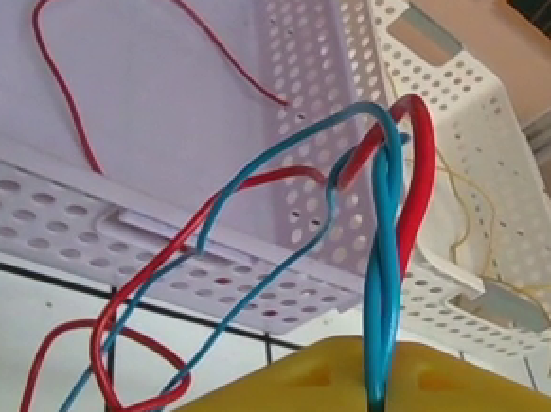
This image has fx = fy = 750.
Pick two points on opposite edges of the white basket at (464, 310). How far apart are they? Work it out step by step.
True size ≈ 29.6 cm
Edges: (439, 27), (504, 355)
Size in the image = √((504 - 439)² + (355 - 27)²) = 334 px
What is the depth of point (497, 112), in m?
0.735
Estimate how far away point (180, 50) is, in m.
0.515
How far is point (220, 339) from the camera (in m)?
0.399
